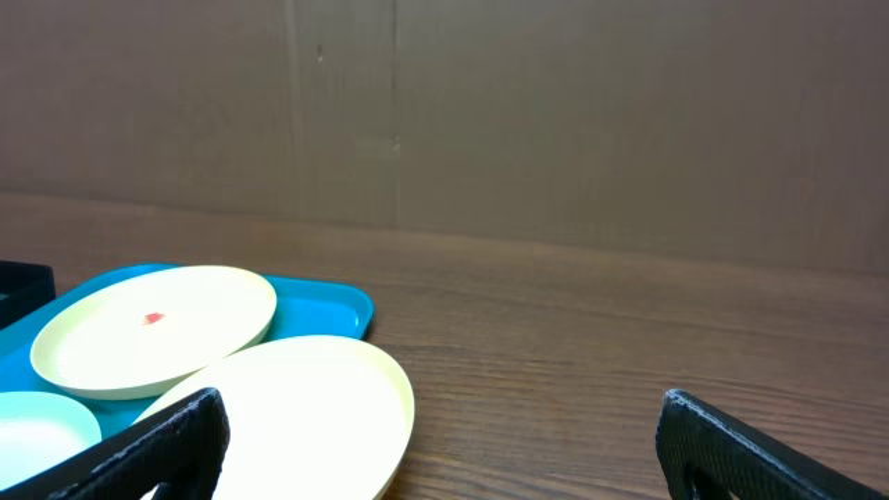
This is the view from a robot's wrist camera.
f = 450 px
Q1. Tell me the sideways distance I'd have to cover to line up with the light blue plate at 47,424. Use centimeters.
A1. Left 27.2 centimeters.

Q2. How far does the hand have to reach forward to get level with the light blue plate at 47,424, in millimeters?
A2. 157 millimeters.

